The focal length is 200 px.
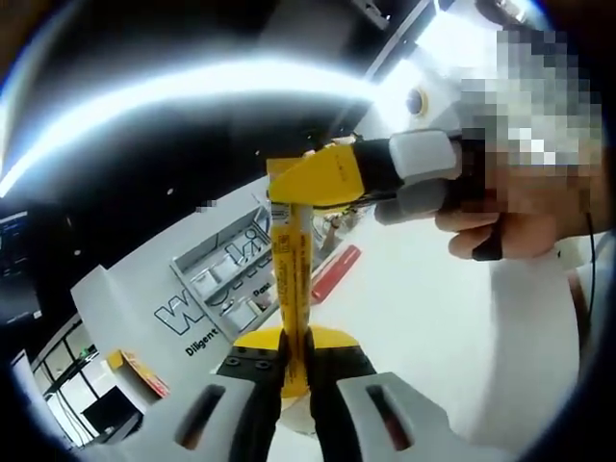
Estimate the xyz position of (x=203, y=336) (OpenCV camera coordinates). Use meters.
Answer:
(-1.219, 1.239, 2.028)

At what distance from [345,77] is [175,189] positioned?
11.825 ft

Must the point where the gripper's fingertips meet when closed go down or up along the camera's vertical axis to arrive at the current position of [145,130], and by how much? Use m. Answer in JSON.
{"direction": "up", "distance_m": 1.142}

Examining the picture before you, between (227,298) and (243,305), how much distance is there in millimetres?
467

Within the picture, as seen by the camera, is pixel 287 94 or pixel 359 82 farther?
pixel 359 82

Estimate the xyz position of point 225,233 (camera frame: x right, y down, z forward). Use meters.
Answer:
(-1.103, -0.009, 2.722)

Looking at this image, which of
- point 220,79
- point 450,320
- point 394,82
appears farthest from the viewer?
point 394,82

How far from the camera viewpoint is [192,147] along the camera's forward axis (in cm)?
217.8

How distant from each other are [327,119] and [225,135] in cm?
244.5

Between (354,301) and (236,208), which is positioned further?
(236,208)

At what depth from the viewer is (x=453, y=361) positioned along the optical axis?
99mm

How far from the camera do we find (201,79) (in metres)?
1.40

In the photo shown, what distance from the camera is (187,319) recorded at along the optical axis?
2050mm

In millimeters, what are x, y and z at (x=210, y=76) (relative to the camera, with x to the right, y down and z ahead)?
(-956, -1604, 1443)

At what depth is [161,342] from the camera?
1723mm

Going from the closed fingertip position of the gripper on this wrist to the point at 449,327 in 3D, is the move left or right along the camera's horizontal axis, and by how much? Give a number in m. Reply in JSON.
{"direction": "right", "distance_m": 0.132}

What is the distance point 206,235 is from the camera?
2.81m

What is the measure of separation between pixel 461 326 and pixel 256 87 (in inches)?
114.57

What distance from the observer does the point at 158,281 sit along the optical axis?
2.11m

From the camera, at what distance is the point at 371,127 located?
429.2 cm

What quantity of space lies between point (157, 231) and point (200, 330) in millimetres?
1551

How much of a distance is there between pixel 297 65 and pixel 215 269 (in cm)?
303.3

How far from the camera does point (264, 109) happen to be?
100.31 inches

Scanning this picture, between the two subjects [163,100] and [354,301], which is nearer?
[354,301]

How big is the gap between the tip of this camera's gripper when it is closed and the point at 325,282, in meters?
0.50

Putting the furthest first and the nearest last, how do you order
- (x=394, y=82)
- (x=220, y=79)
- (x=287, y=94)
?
1. (x=394, y=82)
2. (x=287, y=94)
3. (x=220, y=79)

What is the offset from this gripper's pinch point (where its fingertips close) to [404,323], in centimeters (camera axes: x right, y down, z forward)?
(11.9, 5.4, 7.5)
